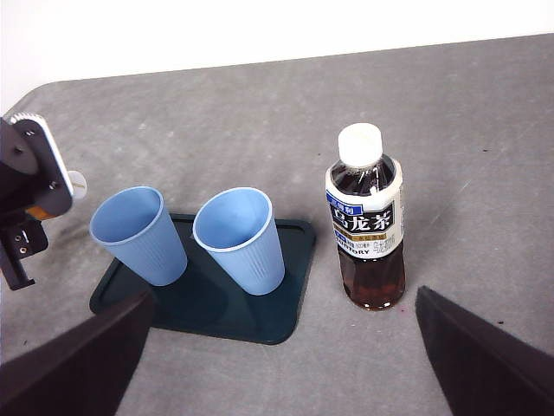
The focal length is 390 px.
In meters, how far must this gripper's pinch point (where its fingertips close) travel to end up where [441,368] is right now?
0.05

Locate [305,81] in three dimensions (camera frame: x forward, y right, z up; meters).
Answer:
(0.712, 0.040, 0.227)

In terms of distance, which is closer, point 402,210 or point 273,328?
point 402,210

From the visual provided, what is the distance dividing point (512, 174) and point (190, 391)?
1.441 ft

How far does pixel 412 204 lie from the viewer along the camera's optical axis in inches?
18.83

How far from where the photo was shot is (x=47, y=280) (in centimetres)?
53.2

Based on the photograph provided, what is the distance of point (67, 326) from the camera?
0.47 meters

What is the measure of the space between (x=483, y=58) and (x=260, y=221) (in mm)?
483

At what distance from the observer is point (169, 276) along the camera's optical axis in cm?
46.8

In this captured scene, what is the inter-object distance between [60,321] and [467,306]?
0.47 m

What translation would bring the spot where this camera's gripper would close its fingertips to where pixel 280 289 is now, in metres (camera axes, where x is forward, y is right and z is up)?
(0.314, -0.005, -0.064)

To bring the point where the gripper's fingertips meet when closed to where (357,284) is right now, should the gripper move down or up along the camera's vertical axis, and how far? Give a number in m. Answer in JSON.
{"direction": "down", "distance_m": 0.045}

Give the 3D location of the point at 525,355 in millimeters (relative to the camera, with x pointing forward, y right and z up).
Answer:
(81, 50, -31)

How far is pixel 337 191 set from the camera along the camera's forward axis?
29.1 cm

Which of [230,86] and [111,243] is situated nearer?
[111,243]

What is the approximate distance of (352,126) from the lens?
0.28m

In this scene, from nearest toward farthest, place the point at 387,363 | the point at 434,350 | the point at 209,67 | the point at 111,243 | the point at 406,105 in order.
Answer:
the point at 434,350
the point at 387,363
the point at 111,243
the point at 406,105
the point at 209,67

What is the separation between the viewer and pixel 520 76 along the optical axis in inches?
23.15

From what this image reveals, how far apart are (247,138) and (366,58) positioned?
10.84 inches

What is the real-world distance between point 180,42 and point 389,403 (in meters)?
0.75

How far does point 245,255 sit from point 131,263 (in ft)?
0.47

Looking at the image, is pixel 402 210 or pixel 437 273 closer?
pixel 402 210

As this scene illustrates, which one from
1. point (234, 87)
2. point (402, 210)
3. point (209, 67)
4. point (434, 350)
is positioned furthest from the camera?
point (209, 67)

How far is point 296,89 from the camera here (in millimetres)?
701

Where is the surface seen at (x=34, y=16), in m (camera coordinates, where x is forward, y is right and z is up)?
(0.818, -0.525, 0.401)

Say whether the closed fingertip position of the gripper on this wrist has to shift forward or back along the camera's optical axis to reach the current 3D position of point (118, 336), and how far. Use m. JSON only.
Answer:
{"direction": "back", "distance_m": 0.023}

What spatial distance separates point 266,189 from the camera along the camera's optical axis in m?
0.55
